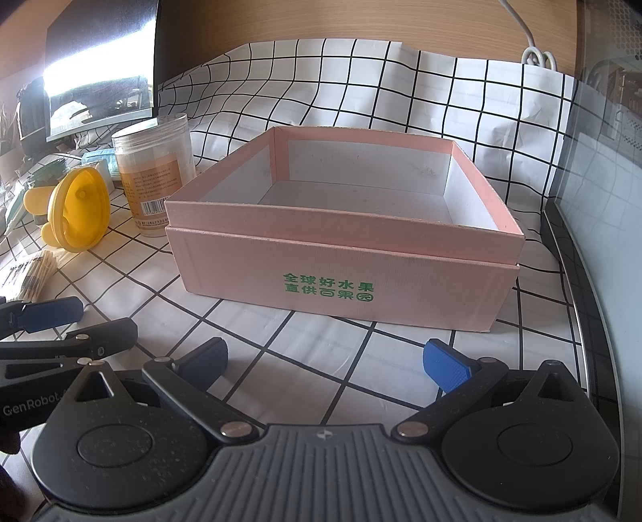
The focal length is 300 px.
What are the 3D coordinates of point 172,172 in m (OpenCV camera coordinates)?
(-0.123, -0.082, 0.206)

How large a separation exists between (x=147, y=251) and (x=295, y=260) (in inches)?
5.65

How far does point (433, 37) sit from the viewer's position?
0.842ft

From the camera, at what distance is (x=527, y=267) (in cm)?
21.3

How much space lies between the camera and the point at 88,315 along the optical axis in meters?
0.152

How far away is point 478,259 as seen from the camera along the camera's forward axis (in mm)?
134

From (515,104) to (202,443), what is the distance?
1.206 feet

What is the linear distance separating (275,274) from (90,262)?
0.580 feet

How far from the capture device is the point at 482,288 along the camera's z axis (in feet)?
0.470

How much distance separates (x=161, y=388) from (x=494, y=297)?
0.524ft

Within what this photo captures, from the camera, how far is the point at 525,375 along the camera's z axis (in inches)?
2.95

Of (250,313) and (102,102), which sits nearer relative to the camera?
(250,313)

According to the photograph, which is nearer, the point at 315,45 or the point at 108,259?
the point at 108,259

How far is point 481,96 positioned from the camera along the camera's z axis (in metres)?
0.254

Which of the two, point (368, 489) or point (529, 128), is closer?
point (368, 489)

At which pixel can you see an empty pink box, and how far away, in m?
(345,281), 0.154 m

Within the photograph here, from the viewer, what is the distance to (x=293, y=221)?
5.51 inches

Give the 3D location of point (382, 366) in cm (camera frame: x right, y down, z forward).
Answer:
(2.8, 4.7, 14.5)
